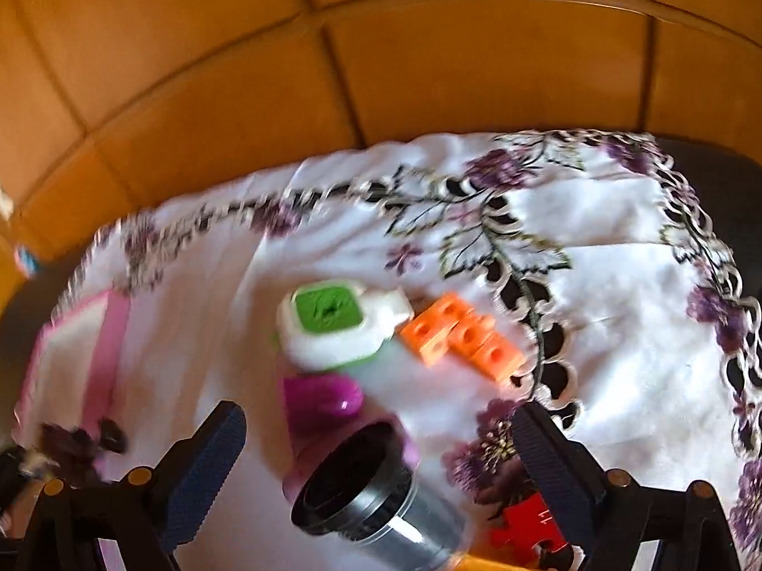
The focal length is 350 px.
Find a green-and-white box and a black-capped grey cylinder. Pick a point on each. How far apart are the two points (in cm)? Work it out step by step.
Green-and-white box: pixel (335, 322), depth ≈ 18.7 cm
Black-capped grey cylinder: pixel (380, 513), depth ≈ 10.6 cm
Offset in the image plane ≈ 6.8 cm
Depth offset = 18.7 - 10.6 = 8.1 cm
Total distance = √(offset in the image plane² + depth offset²) = √(6.8² + 8.1²) = 10.6 cm
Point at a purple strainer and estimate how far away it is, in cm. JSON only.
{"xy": [324, 401], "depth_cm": 17.7}
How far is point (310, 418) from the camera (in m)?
0.175
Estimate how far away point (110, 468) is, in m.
0.196
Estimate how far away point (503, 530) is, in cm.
12.9
